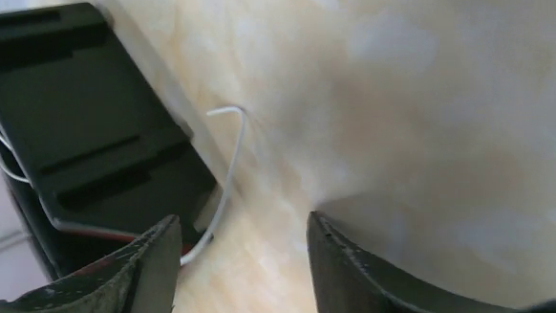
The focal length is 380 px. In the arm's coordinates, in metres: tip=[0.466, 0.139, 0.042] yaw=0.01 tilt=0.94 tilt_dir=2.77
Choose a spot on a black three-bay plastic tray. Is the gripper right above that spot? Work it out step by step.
Black three-bay plastic tray: at (104, 155)
Spot straight below the gripper: (287, 200)
Offset right in the image ≈ -0.073 m
Offset up in the image ≈ 0.007 m
Image right, in the arm's axes = (cos(yaw), sin(yaw)) = (cos(0.01), sin(0.01)) = (1.000, 0.010)
Image up, in the arm's axes = (-sin(yaw), cos(yaw)) = (-0.010, 1.000)
Move = offset right × image right + offset up × image up = -0.073 × (1.000, 0.010) + 0.007 × (-0.010, 1.000) = (-0.073, 0.006) m
Goal = tip + move = (0.466, 0.139) + (-0.073, 0.006) = (0.393, 0.145) m
Length of the move = √((-0.073)² + 0.006²) = 0.073 m
Lined up (within 0.02 m)? 0.073 ≥ 0.02, so no
